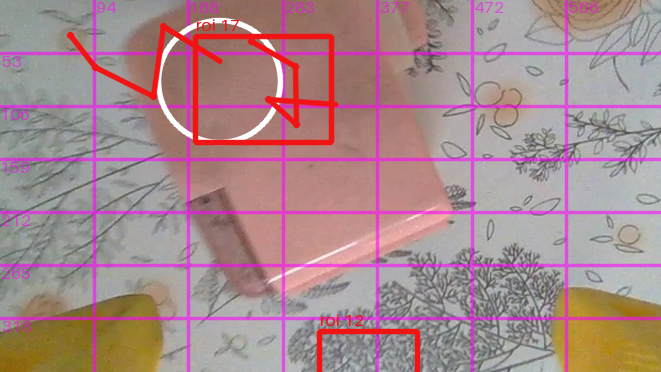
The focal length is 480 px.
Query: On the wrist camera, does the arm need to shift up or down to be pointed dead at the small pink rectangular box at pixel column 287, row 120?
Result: Up
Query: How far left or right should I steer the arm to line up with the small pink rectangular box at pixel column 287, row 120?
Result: 1.6 centimeters left
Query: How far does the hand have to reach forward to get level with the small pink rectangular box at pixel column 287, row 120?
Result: 3.9 centimeters
